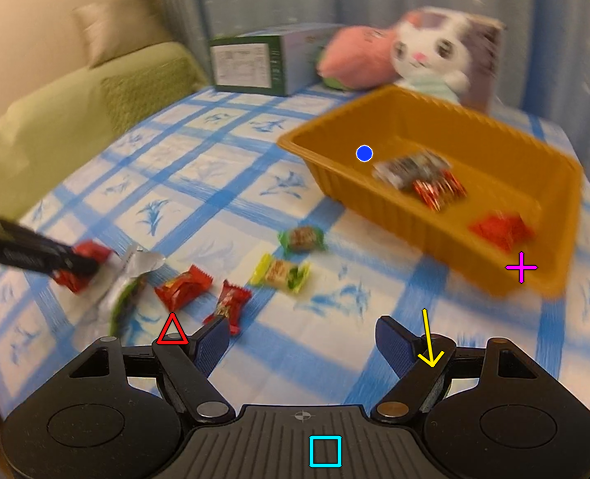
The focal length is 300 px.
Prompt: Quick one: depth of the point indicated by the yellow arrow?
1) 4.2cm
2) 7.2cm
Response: 2

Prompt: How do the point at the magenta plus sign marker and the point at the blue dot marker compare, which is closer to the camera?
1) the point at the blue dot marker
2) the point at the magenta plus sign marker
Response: 2

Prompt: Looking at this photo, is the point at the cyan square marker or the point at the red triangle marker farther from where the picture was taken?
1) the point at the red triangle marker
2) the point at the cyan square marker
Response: 1

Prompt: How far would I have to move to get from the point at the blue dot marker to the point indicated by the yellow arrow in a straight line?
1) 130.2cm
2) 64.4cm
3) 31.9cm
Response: 3

